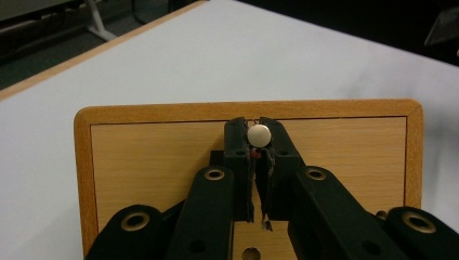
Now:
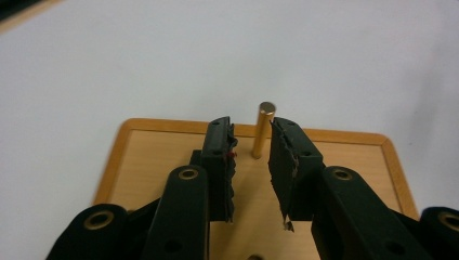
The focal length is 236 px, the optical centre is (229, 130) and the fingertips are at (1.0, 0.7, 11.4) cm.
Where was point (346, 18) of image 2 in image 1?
[311, 52]
